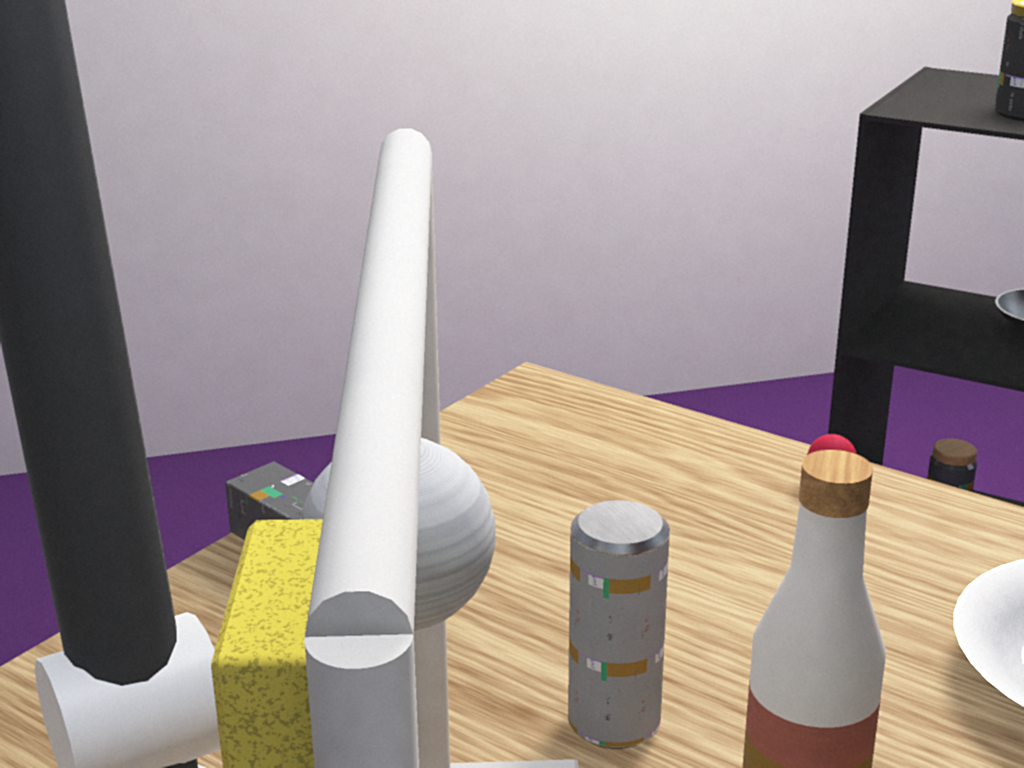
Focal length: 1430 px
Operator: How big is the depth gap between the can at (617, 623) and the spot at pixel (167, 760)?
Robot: 9.9 centimeters
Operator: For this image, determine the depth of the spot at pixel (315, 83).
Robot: 276.5 centimeters
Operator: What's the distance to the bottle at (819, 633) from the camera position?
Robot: 62.8 centimeters
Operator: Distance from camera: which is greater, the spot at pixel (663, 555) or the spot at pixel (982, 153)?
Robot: the spot at pixel (982, 153)
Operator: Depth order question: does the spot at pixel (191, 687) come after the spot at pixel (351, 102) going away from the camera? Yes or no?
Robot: no
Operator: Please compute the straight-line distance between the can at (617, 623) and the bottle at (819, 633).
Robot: 15.6 centimeters
